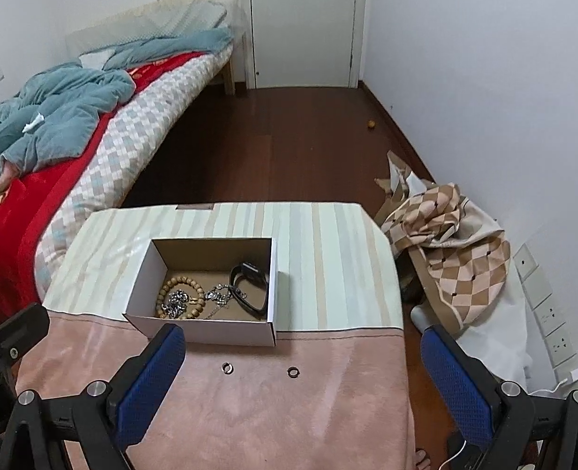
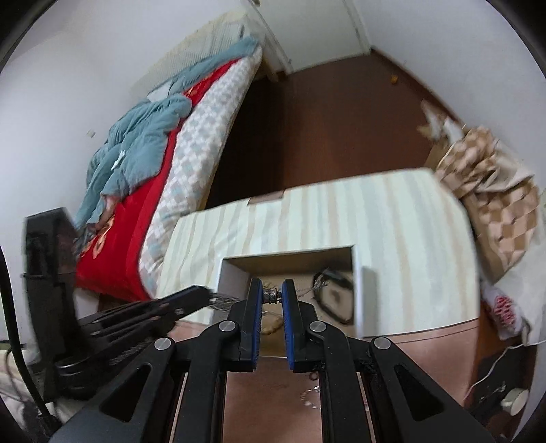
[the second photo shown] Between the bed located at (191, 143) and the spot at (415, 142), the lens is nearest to the bed located at (191, 143).
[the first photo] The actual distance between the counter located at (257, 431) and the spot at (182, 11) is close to 2352 mm.
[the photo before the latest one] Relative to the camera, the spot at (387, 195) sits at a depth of 893 mm.
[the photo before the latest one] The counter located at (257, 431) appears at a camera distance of 261 mm.
